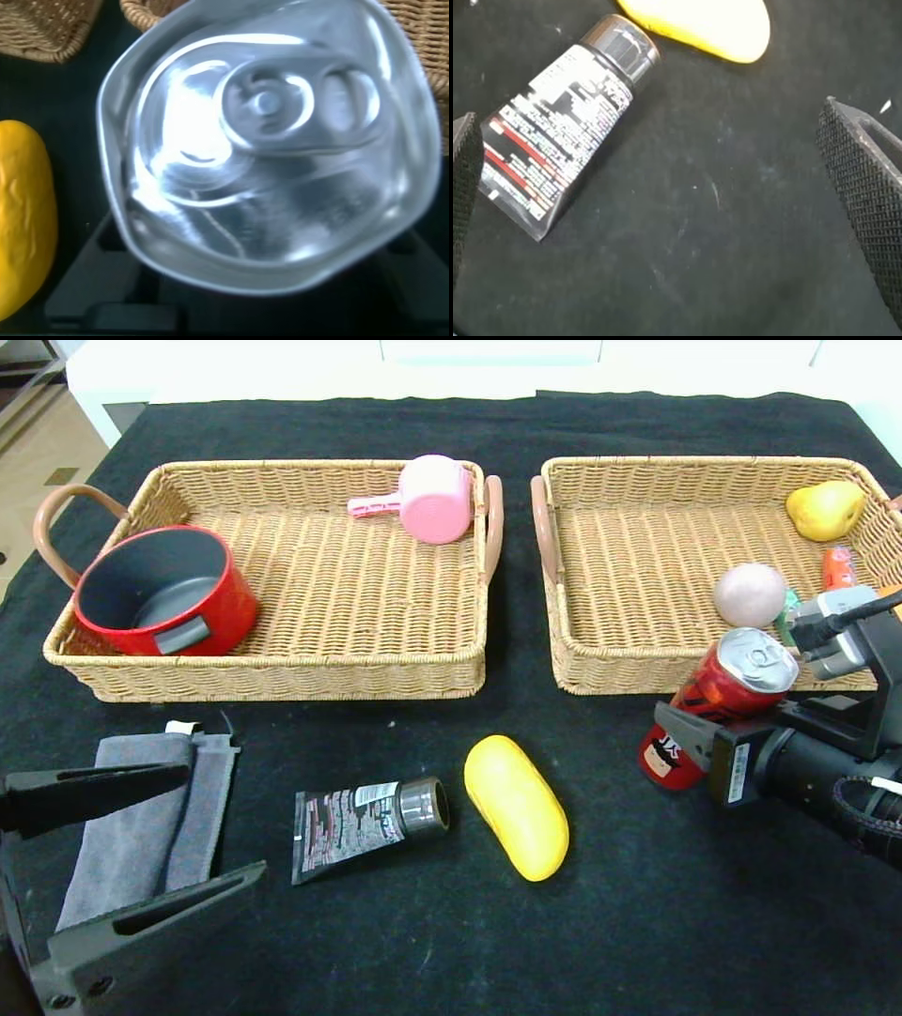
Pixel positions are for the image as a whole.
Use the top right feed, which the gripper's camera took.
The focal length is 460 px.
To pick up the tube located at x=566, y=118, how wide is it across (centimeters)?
5.3cm
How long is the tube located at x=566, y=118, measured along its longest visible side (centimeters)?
12.9cm
